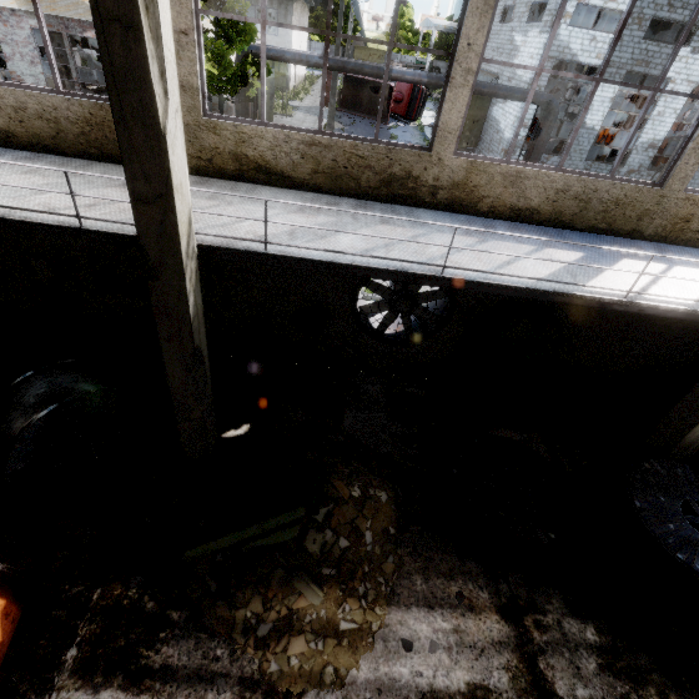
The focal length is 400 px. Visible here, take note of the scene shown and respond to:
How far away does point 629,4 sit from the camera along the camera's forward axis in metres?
5.51

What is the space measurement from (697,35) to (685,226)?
86.8 feet

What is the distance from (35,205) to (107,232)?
4.03ft

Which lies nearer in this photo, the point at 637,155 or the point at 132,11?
the point at 132,11

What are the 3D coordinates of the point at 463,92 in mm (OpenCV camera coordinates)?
(1731, -3908, 6100)

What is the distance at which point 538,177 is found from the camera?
686 centimetres

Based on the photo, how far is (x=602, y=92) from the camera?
988 inches

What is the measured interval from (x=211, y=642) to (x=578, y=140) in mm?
32741

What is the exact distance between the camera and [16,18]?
22.3 metres

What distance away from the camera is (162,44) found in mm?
3480

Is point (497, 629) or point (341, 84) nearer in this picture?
point (497, 629)

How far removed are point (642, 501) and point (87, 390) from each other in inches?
316

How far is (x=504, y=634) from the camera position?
576 cm

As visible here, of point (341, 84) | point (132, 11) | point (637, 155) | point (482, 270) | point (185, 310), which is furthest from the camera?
point (341, 84)

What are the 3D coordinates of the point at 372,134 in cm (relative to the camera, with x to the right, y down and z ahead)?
(189, -1805, 3349)

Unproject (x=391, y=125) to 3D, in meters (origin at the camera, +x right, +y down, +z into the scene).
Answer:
(3.85, -20.91, 37.30)

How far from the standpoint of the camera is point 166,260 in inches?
180

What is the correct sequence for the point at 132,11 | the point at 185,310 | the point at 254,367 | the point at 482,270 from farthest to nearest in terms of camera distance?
the point at 254,367
the point at 482,270
the point at 185,310
the point at 132,11

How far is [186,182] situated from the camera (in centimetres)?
439

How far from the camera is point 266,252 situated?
5.10 metres

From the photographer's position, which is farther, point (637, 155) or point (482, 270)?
point (637, 155)

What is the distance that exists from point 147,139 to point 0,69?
31477 mm

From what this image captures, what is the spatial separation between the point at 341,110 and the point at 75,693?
44.7 metres
